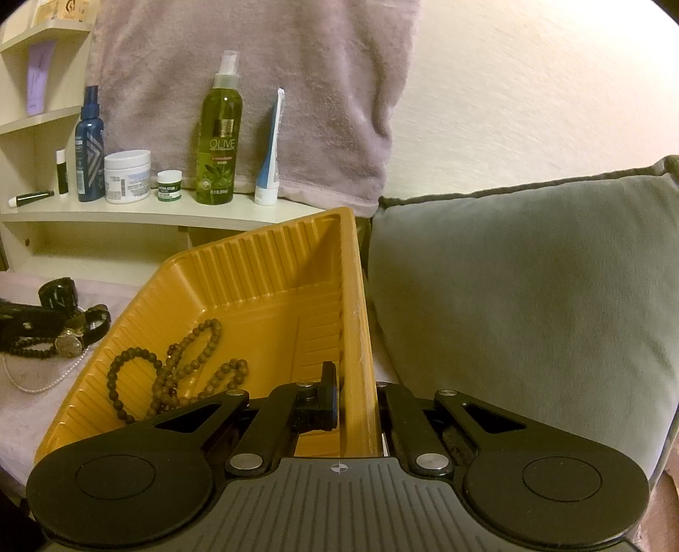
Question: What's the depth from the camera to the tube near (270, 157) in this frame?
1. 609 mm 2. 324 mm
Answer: 2

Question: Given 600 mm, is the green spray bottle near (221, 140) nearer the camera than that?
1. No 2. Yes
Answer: 2

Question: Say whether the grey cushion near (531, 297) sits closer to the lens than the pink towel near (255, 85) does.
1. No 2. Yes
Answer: 2

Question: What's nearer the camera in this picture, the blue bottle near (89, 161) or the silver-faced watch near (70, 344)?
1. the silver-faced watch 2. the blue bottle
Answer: 1

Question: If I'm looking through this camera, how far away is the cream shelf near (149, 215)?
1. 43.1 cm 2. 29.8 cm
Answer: 2

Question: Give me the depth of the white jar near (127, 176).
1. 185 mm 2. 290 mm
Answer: 2

